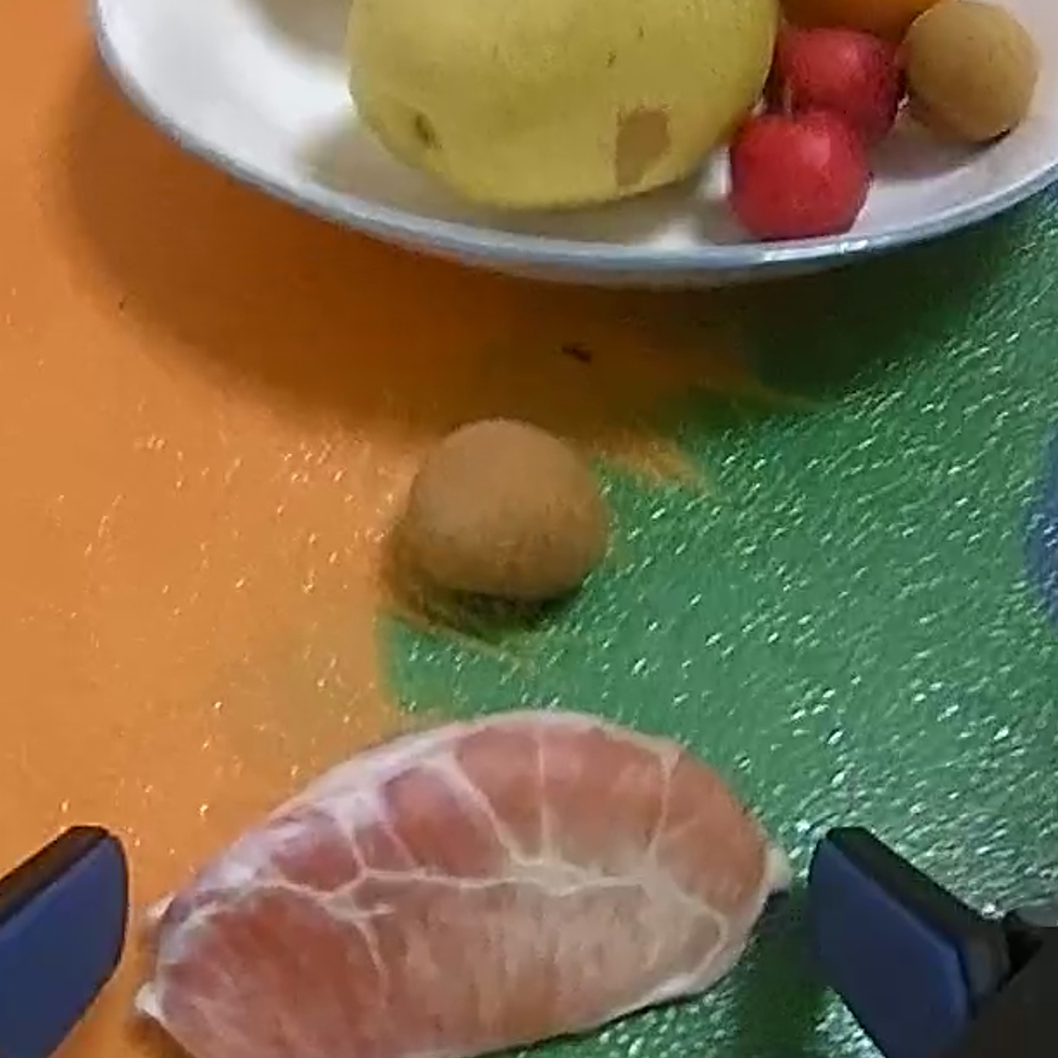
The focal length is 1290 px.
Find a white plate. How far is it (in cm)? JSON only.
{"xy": [209, 30], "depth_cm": 23.1}
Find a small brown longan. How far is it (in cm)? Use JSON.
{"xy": [503, 511], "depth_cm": 17.4}
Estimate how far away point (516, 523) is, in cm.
17.4
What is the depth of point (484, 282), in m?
0.224
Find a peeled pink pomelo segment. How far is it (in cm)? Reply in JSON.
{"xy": [468, 896], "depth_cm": 14.7}
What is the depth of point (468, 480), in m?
0.176
